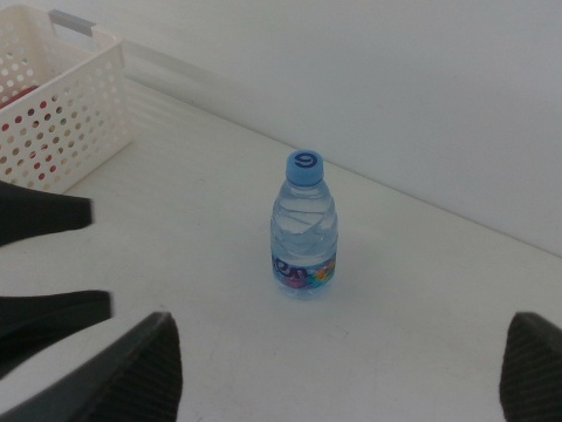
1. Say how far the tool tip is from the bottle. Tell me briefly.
roughly 348 mm
